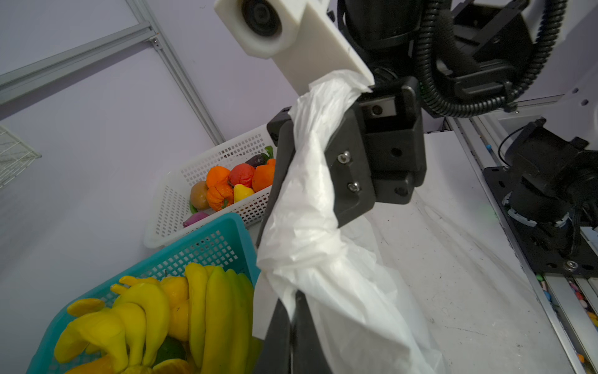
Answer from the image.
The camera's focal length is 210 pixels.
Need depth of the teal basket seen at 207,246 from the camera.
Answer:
40.4 centimeters.
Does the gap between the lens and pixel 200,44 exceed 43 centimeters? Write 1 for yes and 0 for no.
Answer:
1
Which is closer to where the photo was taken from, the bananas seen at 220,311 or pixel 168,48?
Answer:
The bananas seen at 220,311.
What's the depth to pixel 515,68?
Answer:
15.3 centimeters.
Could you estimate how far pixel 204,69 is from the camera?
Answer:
62.0 centimeters.
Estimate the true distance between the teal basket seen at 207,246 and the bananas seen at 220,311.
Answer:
14.7 centimeters.
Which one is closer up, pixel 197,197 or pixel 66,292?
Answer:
Pixel 66,292.
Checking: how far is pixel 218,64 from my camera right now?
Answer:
60.2 centimeters.
